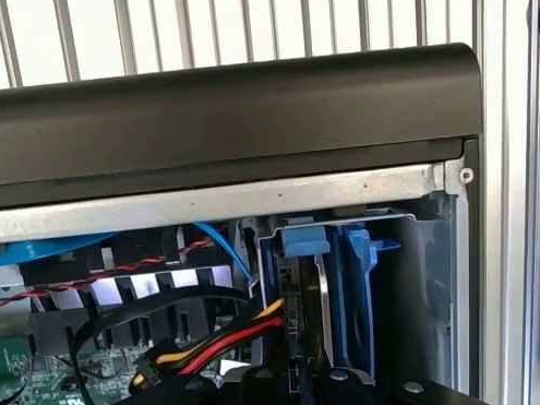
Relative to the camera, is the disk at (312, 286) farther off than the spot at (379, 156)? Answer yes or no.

yes

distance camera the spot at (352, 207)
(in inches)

5.9 inches

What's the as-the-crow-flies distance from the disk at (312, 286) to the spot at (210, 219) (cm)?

5.2 centimetres

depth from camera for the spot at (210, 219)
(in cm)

14.1 centimetres

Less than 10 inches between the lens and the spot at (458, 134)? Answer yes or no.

yes

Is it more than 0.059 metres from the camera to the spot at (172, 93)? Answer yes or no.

yes

